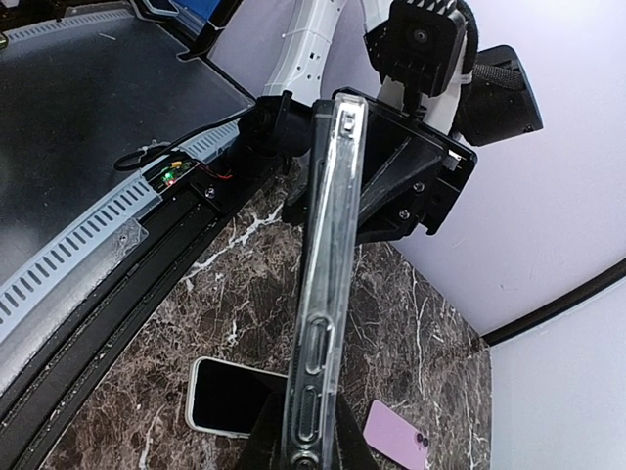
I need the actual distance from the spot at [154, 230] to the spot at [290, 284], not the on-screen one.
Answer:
Roughly 194 mm.
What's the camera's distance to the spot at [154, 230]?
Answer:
Roughly 357 mm from the viewpoint.
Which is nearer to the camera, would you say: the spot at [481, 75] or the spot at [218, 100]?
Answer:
That would be the spot at [481, 75].
